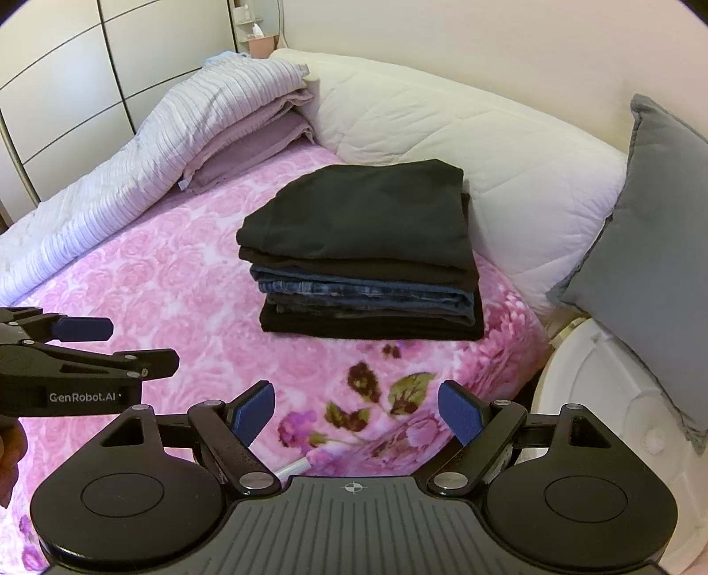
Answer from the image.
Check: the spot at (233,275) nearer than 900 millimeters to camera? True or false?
True.

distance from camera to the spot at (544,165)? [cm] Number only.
44.8

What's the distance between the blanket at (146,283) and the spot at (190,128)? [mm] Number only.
450

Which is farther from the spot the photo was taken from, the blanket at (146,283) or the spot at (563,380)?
blanket at (146,283)

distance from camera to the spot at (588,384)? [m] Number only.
0.399

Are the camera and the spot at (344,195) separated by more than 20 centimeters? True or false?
True.

